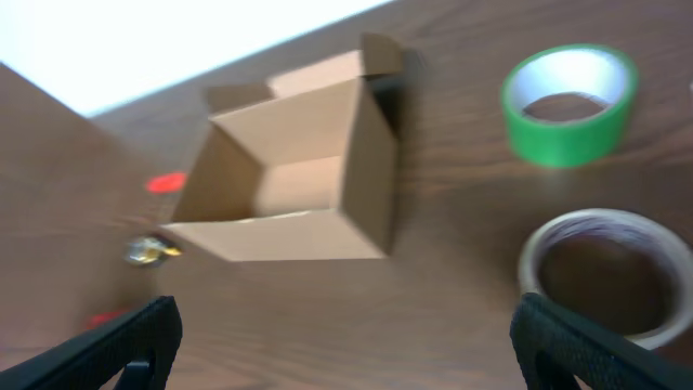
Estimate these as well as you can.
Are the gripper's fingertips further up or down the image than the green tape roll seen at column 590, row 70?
down

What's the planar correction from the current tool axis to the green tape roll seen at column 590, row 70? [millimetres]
207 millimetres right, 43 millimetres up

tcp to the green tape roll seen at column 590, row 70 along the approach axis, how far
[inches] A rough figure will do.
9 inches

